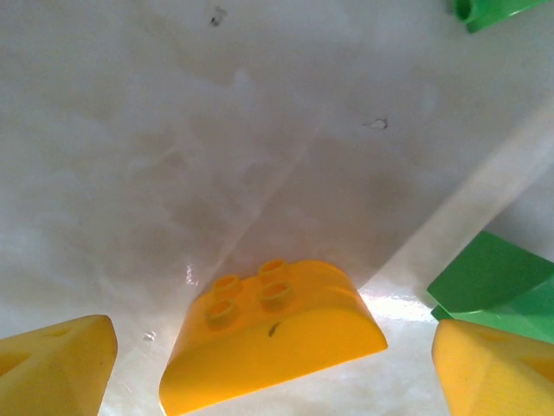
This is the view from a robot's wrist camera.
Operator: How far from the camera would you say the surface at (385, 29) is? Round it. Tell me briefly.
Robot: Roughly 10 centimeters.
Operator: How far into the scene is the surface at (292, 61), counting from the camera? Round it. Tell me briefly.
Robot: Maybe 10 centimeters.
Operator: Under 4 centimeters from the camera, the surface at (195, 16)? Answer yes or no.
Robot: no
